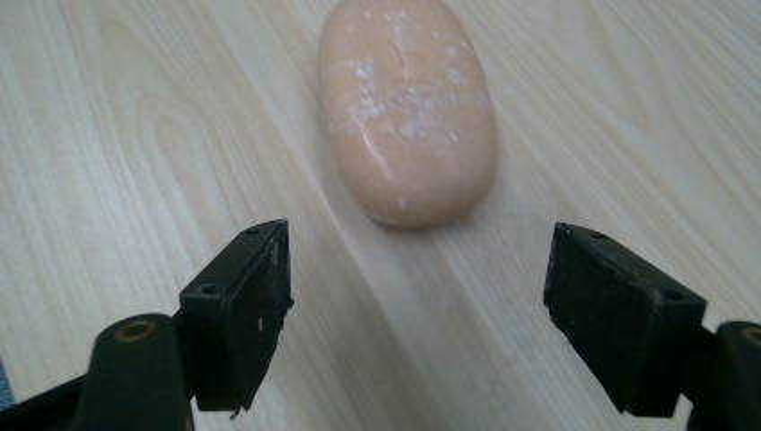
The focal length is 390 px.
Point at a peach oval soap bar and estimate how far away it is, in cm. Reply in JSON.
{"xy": [408, 112], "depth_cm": 12.4}
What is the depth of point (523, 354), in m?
0.133
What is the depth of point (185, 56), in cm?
15.4
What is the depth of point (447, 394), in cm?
12.8
